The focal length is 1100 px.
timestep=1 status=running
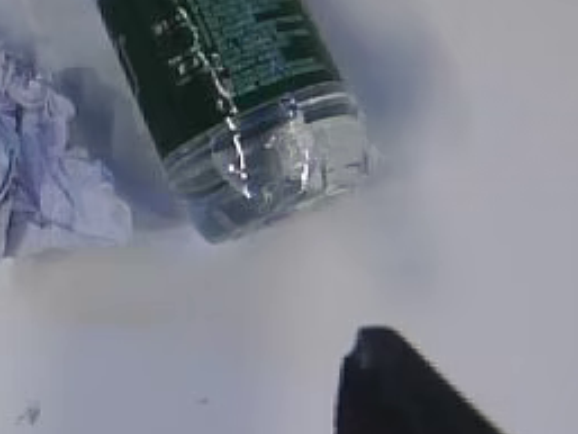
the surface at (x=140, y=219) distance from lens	364 mm.
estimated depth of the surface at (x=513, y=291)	360 mm.
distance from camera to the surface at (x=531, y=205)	362 mm.
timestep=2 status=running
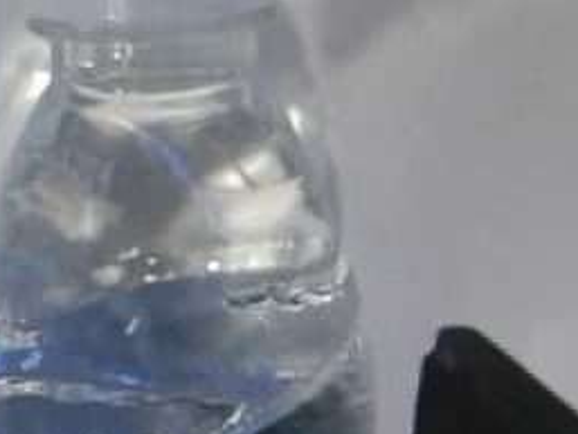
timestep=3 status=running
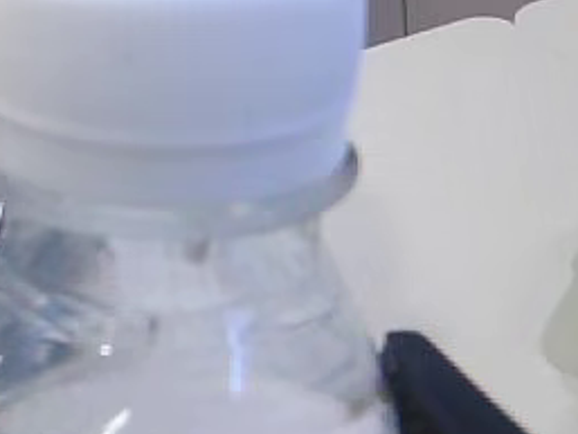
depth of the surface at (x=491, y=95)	814 mm.
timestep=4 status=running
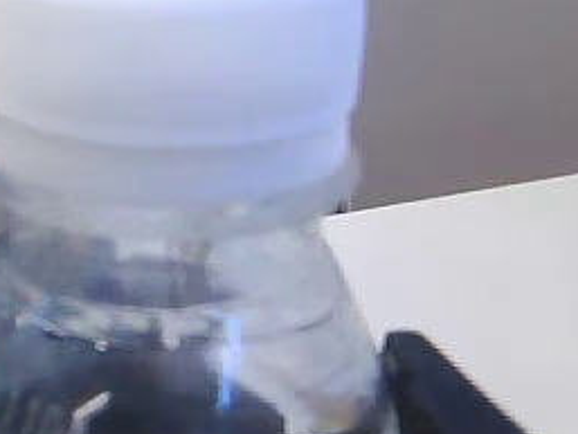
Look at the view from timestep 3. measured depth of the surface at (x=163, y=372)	98 mm.
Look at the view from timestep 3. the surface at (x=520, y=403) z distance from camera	587 mm.
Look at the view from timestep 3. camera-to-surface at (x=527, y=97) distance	805 mm.
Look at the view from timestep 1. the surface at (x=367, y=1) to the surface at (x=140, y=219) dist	105 mm.
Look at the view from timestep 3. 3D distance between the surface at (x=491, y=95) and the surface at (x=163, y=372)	740 mm.
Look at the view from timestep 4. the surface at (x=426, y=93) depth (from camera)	1525 mm.
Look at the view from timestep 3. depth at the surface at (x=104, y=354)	98 mm.
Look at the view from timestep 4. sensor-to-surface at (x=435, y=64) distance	1506 mm.
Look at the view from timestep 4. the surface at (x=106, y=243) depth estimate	96 mm.
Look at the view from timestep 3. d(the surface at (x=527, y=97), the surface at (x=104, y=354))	737 mm.
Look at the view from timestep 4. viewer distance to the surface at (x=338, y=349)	102 mm.
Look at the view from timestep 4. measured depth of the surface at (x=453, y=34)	1489 mm.
